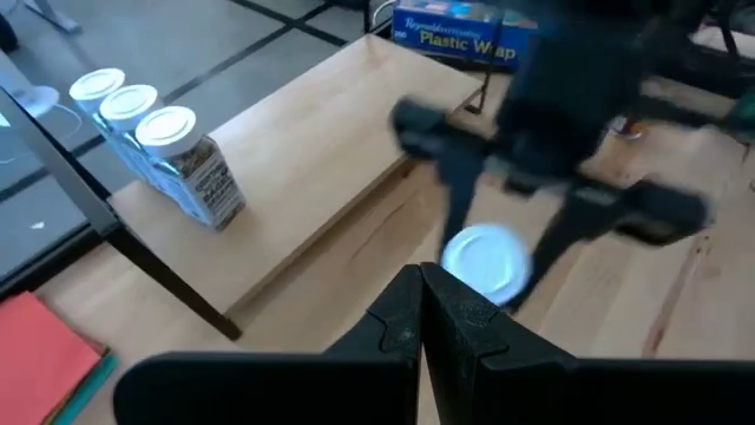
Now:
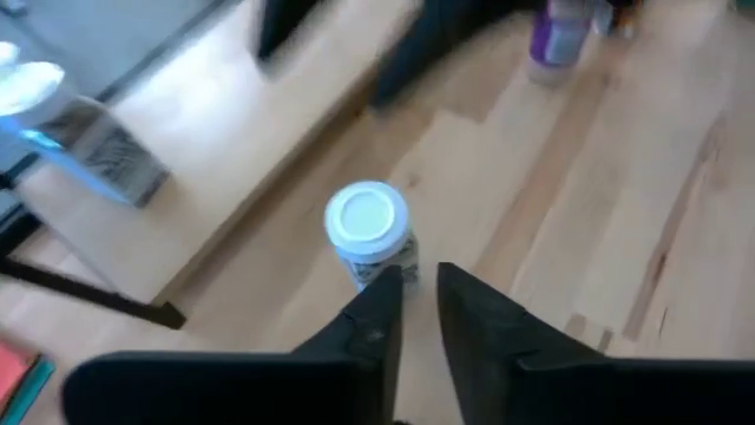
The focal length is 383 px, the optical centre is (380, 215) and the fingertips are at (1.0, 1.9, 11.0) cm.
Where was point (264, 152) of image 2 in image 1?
[329, 198]
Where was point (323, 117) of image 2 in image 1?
[383, 173]
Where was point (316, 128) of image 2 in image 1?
[376, 182]
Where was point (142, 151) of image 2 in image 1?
[232, 184]
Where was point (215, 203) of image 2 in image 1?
[284, 235]
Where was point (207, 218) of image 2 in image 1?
[276, 247]
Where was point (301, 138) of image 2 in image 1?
[364, 189]
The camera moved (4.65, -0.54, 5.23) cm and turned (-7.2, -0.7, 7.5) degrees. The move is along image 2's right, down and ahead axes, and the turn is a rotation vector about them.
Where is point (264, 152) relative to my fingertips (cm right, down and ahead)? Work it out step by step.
Match in image 1: (329, 198)
Lens distortion: small
Corrected for the turn = (329, 198) rotated by (7.2, 0.7, -7.5) degrees = (328, 156)
Parallax in x = 328 − 264 = 64 px
Pixels from centre = 328 − 380 = -52 px
Depth = (focal length × move right − pixels from centre × move ahead) ÷ parallax = (383 × 4.65 − (-52) × 5.23) ÷ 64 = (1780.95 − (-271.96)) ÷ 64 = 2052.91 ÷ 64 = 32.1 cm
Right of the camera = (x − centre x) × depth ÷ focal length = (264 − 380) × 32.1 ÷ 383 = -9.7 cm
Down from the camera = (y − centre y) × depth ÷ focal length = (152 − 215) × 32.1 ÷ 383 = -5.3 cm
From the fingertips = (right, down, depth) − fingertips = (-9.7, -5.3, 32.1) − (1.0, 1.9, 11.0) = (-10.7, -7.2, 21.1) cm
Between the fingers? no
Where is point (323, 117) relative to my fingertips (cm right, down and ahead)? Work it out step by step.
Match in image 1: (383, 173)
Lens distortion: small
Corrected for the turn = (383, 173) rotated by (7.2, 0.7, -7.5) degrees = (379, 123)
Parallax in x = 379 − 323 = 56 px
Pixels from centre = 379 − 380 = -1 px
Depth = (focal length × move right − pixels from centre × move ahead) ÷ parallax = (383 × 4.65 − (-1) × 5.23) ÷ 56 = (1780.95 − (-5.23)) ÷ 56 = 1786.18 ÷ 56 = 31.9 cm
Right of the camera = (x − centre x) × depth ÷ focal length = (323 − 380) × 31.9 ÷ 383 = -4.7 cm
Down from the camera = (y − centre y) × depth ÷ focal length = (117 − 215) × 31.9 ÷ 383 = -8.2 cm
From the fingertips = (right, down, depth) − fingertips = (-4.7, -8.2, 31.9) − (1.0, 1.9, 11.0) = (-5.7, -10.1, 20.9) cm
Between the fingers? no
